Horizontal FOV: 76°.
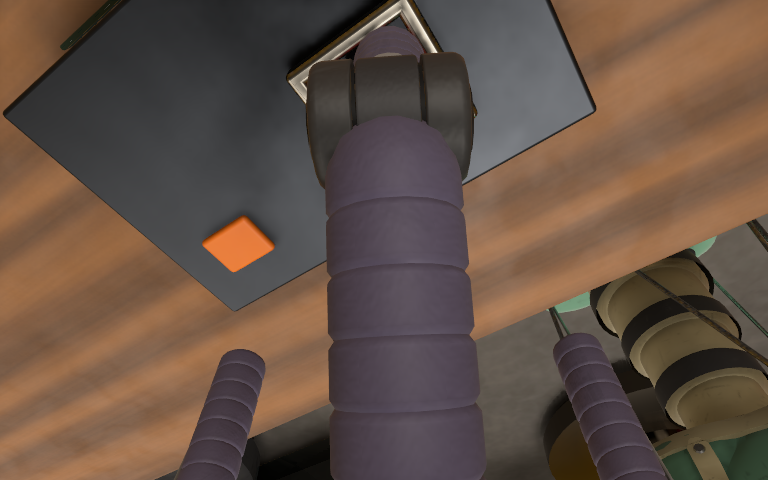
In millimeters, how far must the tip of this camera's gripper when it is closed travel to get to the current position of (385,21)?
80

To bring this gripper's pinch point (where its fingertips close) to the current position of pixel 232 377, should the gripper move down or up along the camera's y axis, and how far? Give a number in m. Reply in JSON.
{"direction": "down", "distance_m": 0.028}

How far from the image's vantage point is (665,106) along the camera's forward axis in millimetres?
231

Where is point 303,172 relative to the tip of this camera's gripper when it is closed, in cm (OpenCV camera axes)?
(-3.6, -3.7, 5.7)

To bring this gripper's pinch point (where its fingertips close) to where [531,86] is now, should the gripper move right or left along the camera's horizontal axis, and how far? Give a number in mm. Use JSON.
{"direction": "right", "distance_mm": 46}

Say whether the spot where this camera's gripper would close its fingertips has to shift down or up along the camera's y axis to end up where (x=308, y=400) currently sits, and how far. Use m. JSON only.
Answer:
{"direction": "down", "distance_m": 0.108}

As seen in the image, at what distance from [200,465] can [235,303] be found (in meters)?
0.12

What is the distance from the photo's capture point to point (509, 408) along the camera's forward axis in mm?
1650

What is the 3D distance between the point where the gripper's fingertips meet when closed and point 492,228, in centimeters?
15.1

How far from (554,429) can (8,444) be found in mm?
1514

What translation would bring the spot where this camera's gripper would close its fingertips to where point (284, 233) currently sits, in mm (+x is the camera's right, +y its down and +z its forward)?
(-47, -13, 74)

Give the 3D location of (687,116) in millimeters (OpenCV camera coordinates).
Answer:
(145, -59, 234)

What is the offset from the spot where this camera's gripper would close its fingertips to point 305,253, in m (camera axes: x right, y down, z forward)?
(-0.039, -0.005, 0.080)

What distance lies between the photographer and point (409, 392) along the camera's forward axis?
0.127 ft

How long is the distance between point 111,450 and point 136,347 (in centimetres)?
13.6

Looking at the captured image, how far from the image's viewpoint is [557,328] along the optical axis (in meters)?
0.65

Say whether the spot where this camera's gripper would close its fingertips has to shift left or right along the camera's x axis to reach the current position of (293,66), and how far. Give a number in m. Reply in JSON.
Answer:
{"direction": "left", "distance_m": 0.036}

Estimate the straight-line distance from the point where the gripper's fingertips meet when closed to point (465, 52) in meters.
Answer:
0.08

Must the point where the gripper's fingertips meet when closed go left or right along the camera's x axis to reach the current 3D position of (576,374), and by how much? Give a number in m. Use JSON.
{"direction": "right", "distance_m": 0.047}

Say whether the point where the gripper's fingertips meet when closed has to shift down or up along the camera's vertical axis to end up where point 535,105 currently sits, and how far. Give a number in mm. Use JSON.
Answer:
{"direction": "up", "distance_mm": 59}
